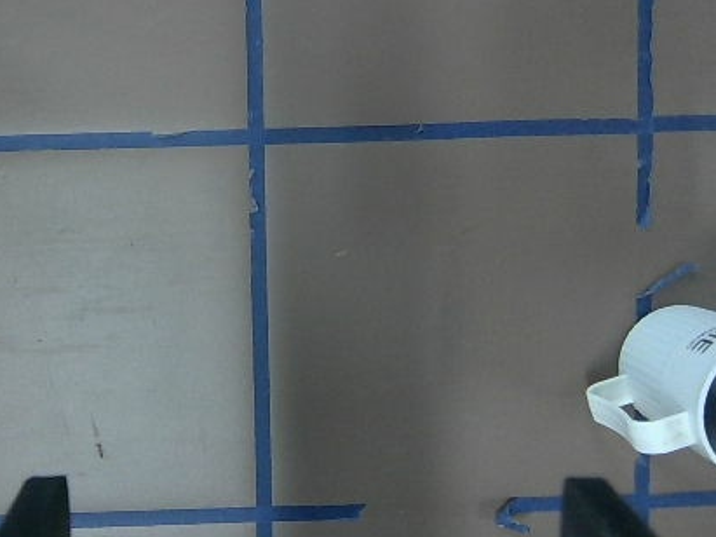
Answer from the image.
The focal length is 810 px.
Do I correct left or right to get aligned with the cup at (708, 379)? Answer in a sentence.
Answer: The side of the gripper that the cup at (708, 379) is on is the right.
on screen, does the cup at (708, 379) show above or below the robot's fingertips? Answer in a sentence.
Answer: In the 2D image, the cup at (708, 379) is above the robot's fingertips.
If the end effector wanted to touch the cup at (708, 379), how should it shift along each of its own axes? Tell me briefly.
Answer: It's 8.8 inches right, 2.3 inches down and 9.9 inches forward.
